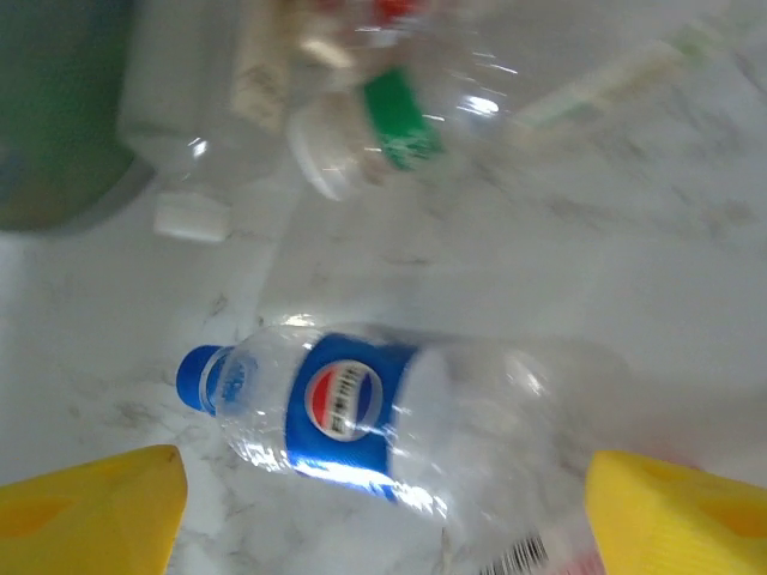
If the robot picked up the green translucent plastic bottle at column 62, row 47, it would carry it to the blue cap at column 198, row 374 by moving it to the right in the frame.
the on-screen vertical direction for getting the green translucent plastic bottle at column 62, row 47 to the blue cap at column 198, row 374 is down
